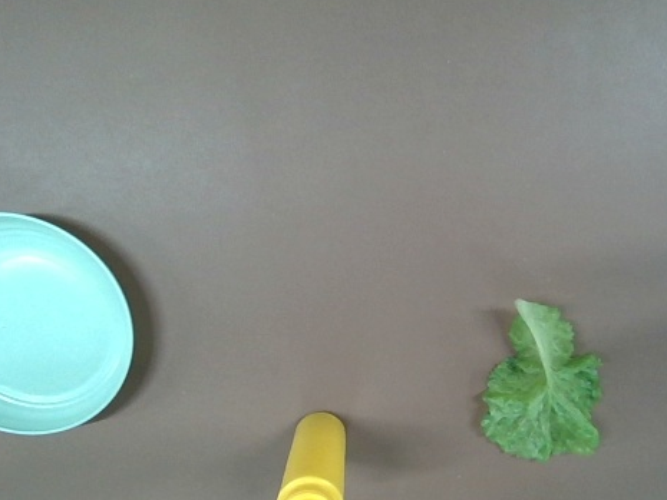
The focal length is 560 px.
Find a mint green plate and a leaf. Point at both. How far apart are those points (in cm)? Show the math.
Mint green plate: pixel (35, 324), depth ≈ 49.5 cm
Leaf: pixel (542, 394), depth ≈ 50.2 cm
Difference across the image ≈ 46.2 cm
Depth difference = 50.2 - 49.5 = 0.7 cm
Distance = sqrt(difference across the image^2 + depth difference^2) = sqrt(46.2^2 + 0.7^2) = 46.2 cm
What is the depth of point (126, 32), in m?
0.447
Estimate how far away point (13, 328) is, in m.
0.495
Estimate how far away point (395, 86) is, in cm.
46.0
